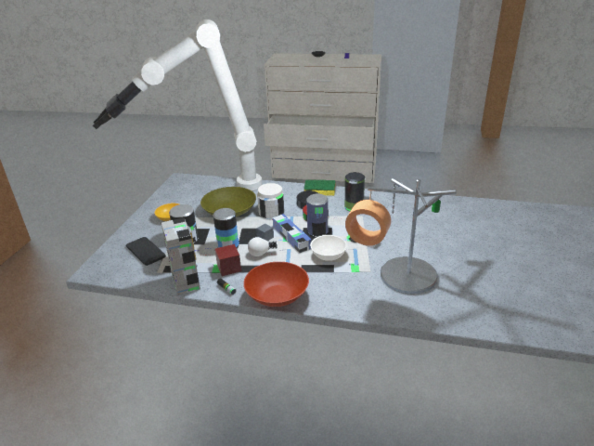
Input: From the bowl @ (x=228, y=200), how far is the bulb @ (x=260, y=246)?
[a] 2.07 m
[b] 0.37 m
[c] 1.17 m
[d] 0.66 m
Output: [b] 0.37 m
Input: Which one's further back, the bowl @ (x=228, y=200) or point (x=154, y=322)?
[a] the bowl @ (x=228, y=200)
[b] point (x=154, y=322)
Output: [b] point (x=154, y=322)
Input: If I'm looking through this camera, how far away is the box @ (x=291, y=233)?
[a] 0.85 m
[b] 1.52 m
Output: [b] 1.52 m
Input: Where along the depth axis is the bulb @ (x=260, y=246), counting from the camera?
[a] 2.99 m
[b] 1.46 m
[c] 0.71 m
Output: [b] 1.46 m
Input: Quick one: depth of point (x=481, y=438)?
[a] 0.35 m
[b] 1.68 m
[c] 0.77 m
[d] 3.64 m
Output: [b] 1.68 m
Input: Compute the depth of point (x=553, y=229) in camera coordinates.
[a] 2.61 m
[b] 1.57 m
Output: [b] 1.57 m
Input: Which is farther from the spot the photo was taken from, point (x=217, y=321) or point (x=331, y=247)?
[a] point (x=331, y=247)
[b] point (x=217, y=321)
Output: [b] point (x=217, y=321)
